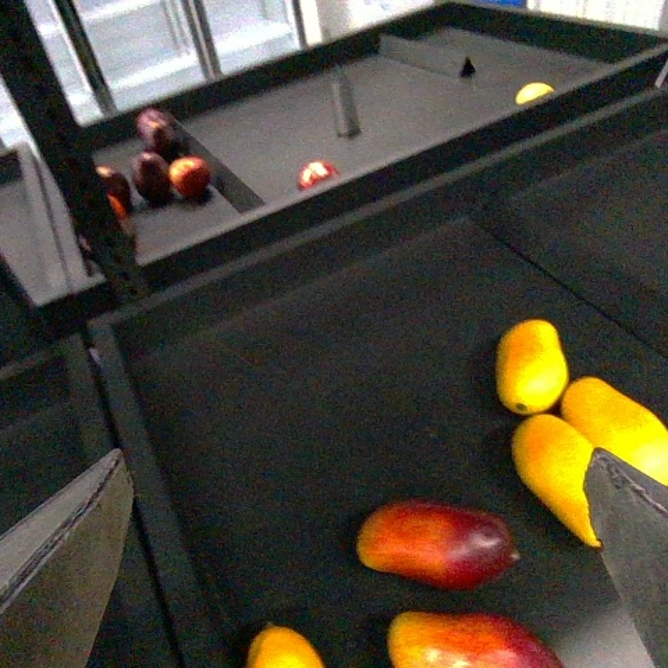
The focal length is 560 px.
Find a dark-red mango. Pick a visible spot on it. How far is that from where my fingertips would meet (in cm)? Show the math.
Where the fingertips would meet: pixel (343, 465), depth ≈ 10.0 cm
Dark-red mango: pixel (436, 544), depth ≈ 41.9 cm
Ahead = object depth − fingertip depth = 41.9 − 10.0 = 31.9 cm
Right of the fingertips ≈ 9.6 cm
Down from the fingertips ≈ 13.2 cm
Distance = √(ahead² + right² + down²) = √(31.9² + 9.6² + 13.2²) = 35.8 cm
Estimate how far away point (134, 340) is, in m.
0.73
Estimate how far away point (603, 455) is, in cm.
9.5
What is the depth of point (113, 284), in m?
0.76
